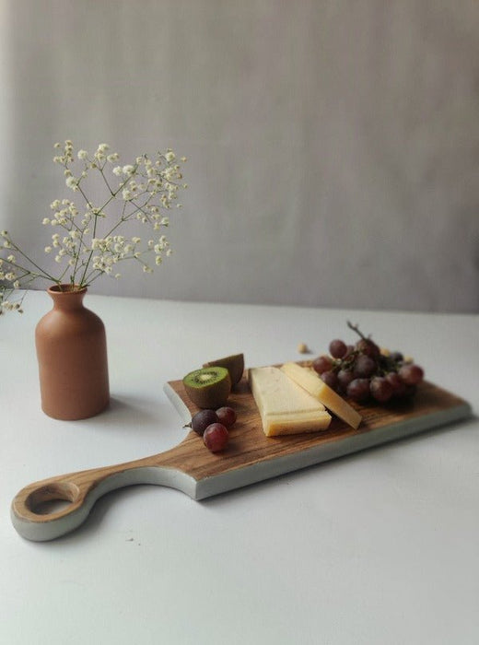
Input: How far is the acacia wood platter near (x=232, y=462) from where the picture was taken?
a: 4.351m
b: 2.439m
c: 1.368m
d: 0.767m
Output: d: 0.767m
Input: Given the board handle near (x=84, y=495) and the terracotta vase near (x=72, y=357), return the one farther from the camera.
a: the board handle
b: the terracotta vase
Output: b: the terracotta vase
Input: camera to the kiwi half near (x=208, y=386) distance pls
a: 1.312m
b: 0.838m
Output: b: 0.838m
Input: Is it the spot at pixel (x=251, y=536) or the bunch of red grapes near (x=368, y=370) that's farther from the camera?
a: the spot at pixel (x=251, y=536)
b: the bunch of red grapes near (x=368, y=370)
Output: b: the bunch of red grapes near (x=368, y=370)
